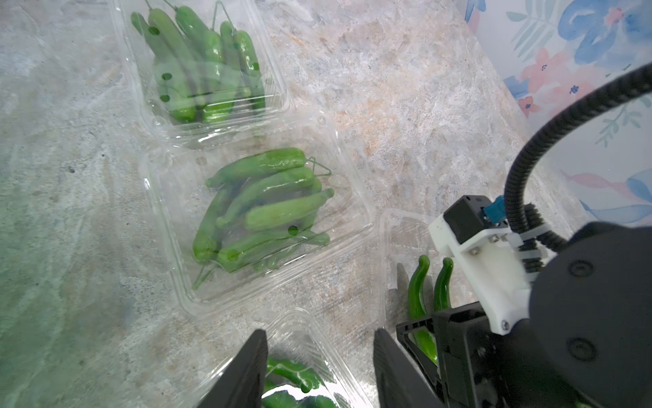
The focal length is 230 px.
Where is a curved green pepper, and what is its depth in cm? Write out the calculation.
Position in the image: (266, 163)
Edges: (208, 178), (304, 153)
Size in the image = sqrt((304 - 208)**2 + (178 - 153)**2) = 99 px
Real size ~ 9.6 cm
Depth = focal length * real size / size in the image = 230 * 9.6 / 99 = 22.3 cm
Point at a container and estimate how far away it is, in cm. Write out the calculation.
Position in the image: (177, 167)
Edges: (160, 236), (359, 177)
Size in the image = sqrt((359 - 160)**2 + (236 - 177)**2) = 208 px
Real size ~ 21.4 cm
Depth = focal length * real size / size in the image = 230 * 21.4 / 208 = 23.7 cm
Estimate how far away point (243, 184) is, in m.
0.211
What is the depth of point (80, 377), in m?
0.168
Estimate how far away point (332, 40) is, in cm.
34.7
